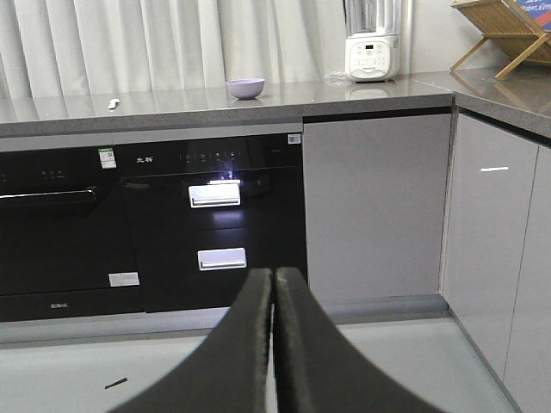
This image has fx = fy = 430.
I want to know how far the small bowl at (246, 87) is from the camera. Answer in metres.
1.4

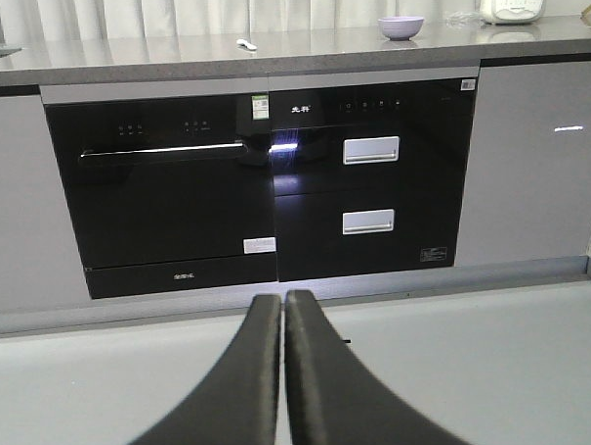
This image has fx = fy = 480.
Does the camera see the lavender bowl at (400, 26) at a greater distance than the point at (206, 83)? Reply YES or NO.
YES

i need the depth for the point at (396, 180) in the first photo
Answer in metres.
1.4

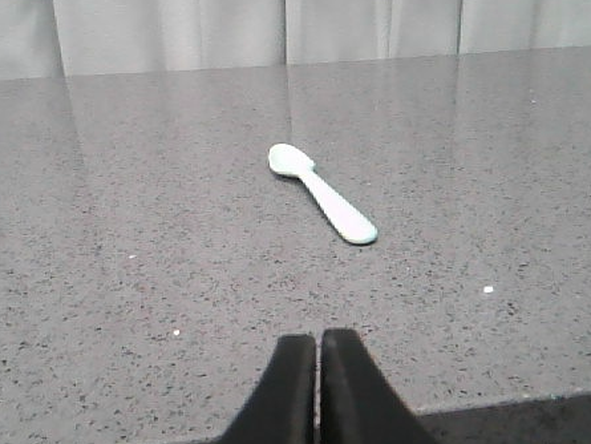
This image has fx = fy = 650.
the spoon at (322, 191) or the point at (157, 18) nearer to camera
spoon at (322, 191)

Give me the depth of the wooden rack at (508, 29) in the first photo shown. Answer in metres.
1.5

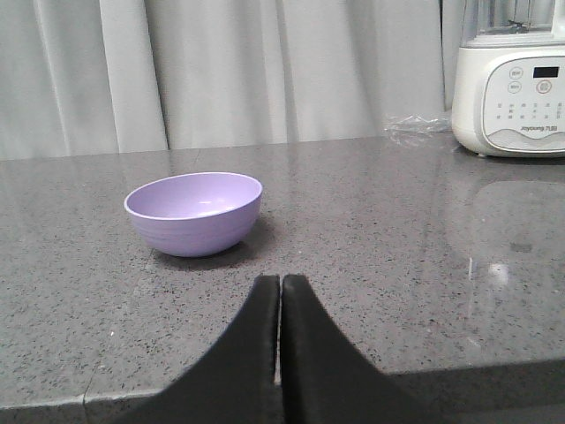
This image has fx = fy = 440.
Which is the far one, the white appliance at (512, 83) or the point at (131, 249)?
white appliance at (512, 83)

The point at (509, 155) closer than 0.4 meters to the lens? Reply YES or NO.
NO

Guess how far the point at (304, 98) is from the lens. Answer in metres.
0.9

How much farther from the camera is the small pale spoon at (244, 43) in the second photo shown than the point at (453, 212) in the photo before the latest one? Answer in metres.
1.0

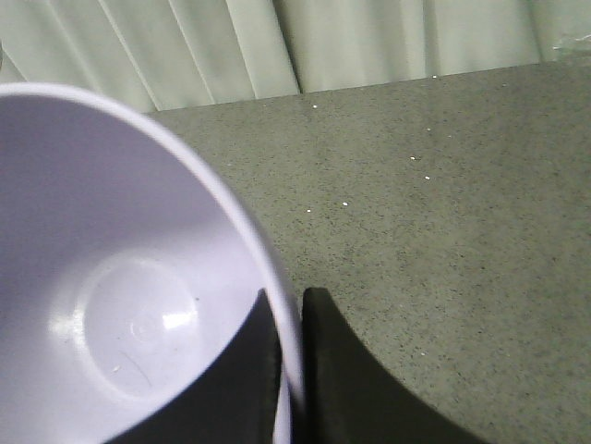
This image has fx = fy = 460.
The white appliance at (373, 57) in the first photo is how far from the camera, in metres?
1.6

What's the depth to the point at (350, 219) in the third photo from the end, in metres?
0.4

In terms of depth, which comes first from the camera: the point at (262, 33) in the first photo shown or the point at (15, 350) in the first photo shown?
point at (15, 350) in the first photo shown

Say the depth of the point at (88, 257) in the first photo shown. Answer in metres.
1.5

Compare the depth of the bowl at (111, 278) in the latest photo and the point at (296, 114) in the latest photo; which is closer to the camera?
bowl at (111, 278) in the latest photo

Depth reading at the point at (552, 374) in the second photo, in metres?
1.3

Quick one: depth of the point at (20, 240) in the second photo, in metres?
1.4

